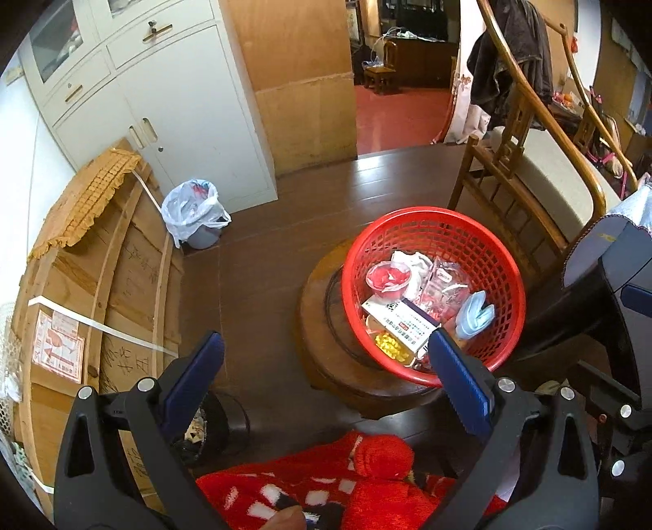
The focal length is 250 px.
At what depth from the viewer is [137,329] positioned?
57.9 centimetres

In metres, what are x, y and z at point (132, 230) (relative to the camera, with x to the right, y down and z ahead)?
(-0.660, -0.104, 0.659)

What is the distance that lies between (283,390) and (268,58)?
1394 mm

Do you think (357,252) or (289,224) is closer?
(357,252)

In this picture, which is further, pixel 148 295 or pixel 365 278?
pixel 148 295

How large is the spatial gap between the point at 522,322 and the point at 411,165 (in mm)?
1299

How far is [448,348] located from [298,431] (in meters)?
0.745

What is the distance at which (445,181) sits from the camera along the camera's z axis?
47.16 inches

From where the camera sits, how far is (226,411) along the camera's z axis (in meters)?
0.661

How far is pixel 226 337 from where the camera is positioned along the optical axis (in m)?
0.817

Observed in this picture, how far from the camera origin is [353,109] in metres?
1.236

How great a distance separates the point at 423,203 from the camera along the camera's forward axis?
3.628 feet

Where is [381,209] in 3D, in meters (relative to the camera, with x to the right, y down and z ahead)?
(0.247, -0.235, 1.101)

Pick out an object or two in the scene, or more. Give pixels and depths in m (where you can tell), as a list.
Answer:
- red mesh basket [440, 228]
- wooden chair [526, 171]: 0.482 m
- round dark wooden stool [322, 347]: 0.389 m
- white cabinet [171, 102]: 0.624 m
- white plastic bag [194, 214]: 0.865 m
- wooden crate [94, 285]

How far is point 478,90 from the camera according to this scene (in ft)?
1.773

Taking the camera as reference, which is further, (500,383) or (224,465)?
(224,465)

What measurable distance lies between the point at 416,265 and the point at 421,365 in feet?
0.422

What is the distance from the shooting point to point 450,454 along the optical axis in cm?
53.9
